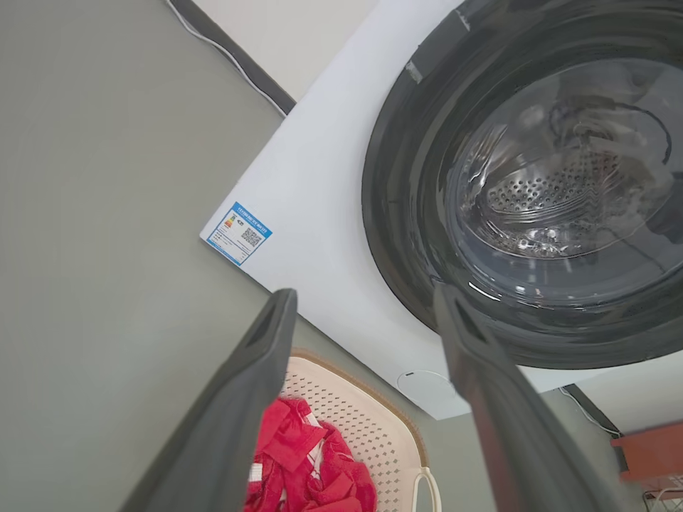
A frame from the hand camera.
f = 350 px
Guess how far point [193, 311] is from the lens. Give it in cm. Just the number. 48.4
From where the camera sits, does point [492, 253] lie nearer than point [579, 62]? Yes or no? No.
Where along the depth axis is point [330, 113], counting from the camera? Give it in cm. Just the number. 38.4
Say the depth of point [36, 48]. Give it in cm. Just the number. 51.0
